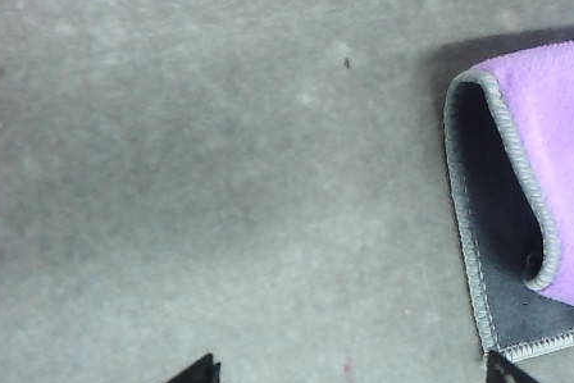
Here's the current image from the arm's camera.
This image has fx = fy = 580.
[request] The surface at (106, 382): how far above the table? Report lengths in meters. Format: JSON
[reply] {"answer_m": 0.000}
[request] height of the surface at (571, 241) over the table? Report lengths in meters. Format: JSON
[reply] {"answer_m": 0.036}
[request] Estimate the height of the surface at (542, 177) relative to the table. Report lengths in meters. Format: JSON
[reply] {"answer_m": 0.034}
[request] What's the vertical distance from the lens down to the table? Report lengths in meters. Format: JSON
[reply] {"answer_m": 0.205}
